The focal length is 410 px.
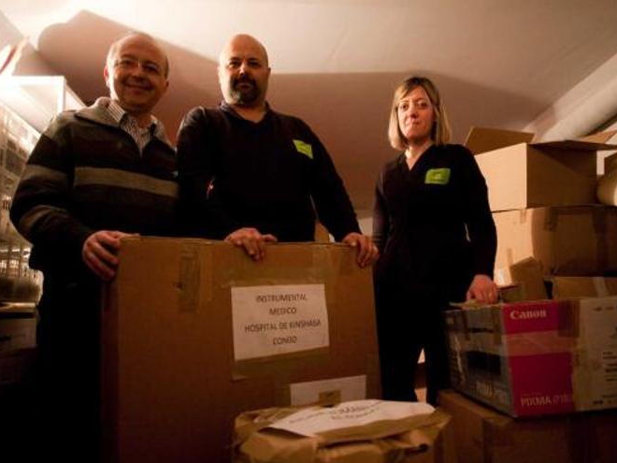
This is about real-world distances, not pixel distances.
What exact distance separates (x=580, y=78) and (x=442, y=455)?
111 inches

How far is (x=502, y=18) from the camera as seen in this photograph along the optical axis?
6.46 feet

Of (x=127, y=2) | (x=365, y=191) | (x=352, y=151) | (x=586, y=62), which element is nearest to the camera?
(x=127, y=2)

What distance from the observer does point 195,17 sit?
195 cm

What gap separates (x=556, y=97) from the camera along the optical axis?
2733 mm

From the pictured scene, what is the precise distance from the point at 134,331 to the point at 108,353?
0.21ft

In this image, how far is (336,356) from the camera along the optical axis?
2.84ft

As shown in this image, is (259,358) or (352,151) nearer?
(259,358)

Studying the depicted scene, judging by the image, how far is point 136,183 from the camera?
1163mm

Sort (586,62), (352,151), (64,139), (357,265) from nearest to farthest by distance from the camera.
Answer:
(357,265) < (64,139) < (586,62) < (352,151)

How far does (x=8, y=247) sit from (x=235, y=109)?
2.91 ft

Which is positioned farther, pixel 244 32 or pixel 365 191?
pixel 365 191

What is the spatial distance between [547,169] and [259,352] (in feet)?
5.29

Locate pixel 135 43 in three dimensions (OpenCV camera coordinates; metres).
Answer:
(-0.52, -0.57, 1.31)

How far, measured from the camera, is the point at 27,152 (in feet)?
5.20

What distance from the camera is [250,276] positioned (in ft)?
2.72

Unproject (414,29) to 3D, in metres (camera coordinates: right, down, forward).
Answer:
(0.54, -1.02, 2.04)

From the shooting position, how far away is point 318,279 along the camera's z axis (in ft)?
2.90

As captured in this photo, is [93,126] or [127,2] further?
[127,2]

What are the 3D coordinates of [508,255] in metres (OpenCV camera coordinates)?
(0.93, 0.11, 1.85)

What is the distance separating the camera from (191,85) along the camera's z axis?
2498 mm

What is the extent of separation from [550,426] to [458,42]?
6.47ft

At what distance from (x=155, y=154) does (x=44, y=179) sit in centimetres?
29
